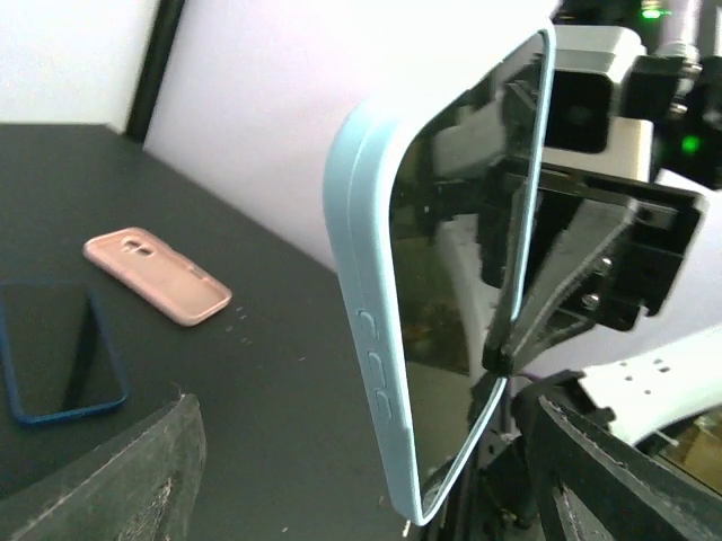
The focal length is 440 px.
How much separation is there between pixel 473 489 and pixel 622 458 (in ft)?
1.381

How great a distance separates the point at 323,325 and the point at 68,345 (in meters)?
0.284

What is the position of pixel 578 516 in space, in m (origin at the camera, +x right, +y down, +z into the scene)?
(0.038, 0.043, 0.078)

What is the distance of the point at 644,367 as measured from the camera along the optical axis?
0.399 meters

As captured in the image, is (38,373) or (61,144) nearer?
(38,373)

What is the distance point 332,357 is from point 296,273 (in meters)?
0.169

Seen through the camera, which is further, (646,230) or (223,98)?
(223,98)

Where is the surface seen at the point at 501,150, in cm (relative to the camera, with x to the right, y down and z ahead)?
(3.6, -3.2, 11.4)

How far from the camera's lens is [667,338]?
658 mm

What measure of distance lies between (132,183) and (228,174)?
0.184 m

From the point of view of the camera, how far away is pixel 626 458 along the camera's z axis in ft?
0.223

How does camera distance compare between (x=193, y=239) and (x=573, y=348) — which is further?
(x=573, y=348)

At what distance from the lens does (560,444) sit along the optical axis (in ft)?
0.254

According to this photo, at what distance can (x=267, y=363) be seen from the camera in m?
0.466

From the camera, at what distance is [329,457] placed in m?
0.403

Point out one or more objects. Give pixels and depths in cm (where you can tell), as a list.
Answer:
- dark blue-cased phone (56,355): 34.9 cm
- dark screen (463,259)

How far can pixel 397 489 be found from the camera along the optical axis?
13.5 centimetres

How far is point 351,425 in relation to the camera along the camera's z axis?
1.471 ft
